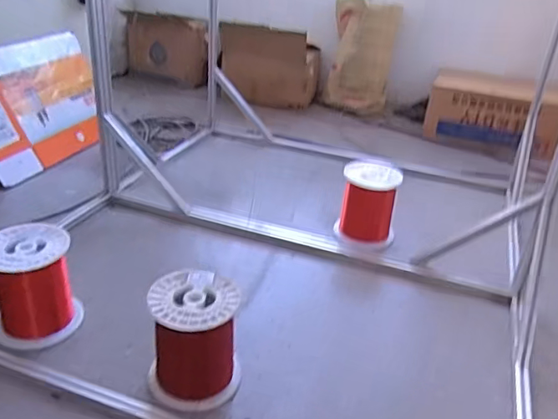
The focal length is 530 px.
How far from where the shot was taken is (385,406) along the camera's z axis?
1222mm

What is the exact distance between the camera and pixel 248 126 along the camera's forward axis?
253.8 centimetres

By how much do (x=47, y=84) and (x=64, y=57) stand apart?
0.17 m

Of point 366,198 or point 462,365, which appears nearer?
point 462,365

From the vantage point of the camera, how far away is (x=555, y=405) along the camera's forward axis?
1.15m

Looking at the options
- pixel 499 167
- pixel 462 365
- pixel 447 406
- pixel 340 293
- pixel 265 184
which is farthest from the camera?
pixel 499 167

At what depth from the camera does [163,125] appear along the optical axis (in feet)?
8.45

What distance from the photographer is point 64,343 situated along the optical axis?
1345 mm

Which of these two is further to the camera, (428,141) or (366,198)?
(428,141)

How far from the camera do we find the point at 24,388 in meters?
1.15

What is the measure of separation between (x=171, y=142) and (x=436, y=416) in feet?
5.44

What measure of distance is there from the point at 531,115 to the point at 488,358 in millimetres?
1105

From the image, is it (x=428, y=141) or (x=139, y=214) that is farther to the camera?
(x=428, y=141)

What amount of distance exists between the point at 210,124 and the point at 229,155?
354mm

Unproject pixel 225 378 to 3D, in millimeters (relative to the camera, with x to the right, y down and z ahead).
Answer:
(-120, 377, 1182)

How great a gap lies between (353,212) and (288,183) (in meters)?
0.40

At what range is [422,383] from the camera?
4.249 feet

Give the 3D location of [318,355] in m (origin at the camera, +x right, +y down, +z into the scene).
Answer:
(0.103, 0.380, 1.375)

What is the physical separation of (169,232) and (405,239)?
0.81 m

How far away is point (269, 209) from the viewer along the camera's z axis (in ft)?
6.42

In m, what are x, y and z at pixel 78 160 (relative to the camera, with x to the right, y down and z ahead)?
(-0.842, -0.204, 2.239)

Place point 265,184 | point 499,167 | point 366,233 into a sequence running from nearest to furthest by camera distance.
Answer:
point 366,233
point 265,184
point 499,167

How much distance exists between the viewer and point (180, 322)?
1.07 m
